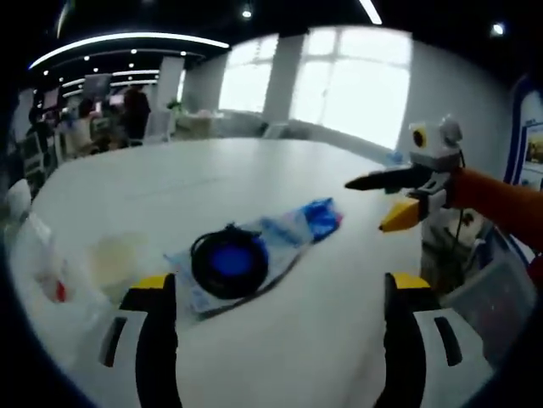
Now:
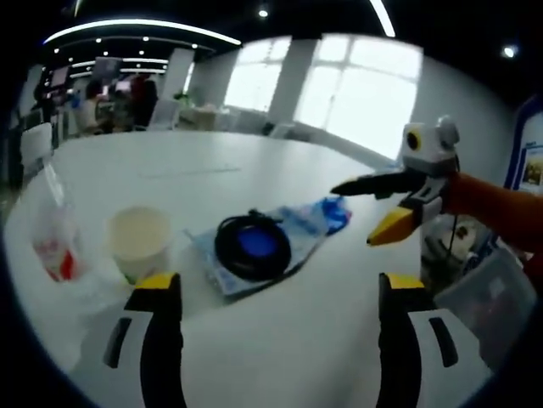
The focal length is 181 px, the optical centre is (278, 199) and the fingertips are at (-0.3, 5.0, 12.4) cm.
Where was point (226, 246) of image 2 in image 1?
[200, 265]
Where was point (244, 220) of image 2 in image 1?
[220, 236]
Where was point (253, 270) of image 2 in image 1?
[225, 289]
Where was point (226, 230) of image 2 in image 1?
[202, 248]
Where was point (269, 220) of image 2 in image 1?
[245, 234]
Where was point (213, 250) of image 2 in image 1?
[190, 268]
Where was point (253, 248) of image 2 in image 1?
[226, 266]
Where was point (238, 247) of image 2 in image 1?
[212, 265]
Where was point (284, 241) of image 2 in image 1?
[261, 256]
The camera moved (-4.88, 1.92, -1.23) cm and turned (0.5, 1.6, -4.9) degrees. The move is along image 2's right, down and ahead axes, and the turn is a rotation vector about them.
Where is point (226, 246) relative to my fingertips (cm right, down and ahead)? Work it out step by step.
Match in image 1: (200, 265)
Lens distortion: too large to triangulate
Estimated depth: about 22.3 cm
Right of the camera: about -6.9 cm
Down from the camera: about 6.2 cm
From the fingertips = (right, down, depth) - fingertips = (-6.9, 6.2, 22.3) - (-0.3, 5.0, 12.4) = (-6.6, 1.2, 9.9) cm
Between the fingers? no
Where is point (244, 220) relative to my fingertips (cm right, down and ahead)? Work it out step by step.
Match in image 1: (220, 236)
Lens distortion: too large to triangulate
Estimated depth: about 27.7 cm
Right of the camera = (x - centre x) * depth / focal length = (244 - 278) * 27.7 / 181 = -5.2 cm
Down from the camera = (y - centre y) * depth / focal length = (220 - 199) * 27.7 / 181 = 3.2 cm
From the fingertips = (right, down, depth) - fingertips = (-5.2, 3.2, 27.7) - (-0.3, 5.0, 12.4) = (-4.9, -1.8, 15.3) cm
Between the fingers? no
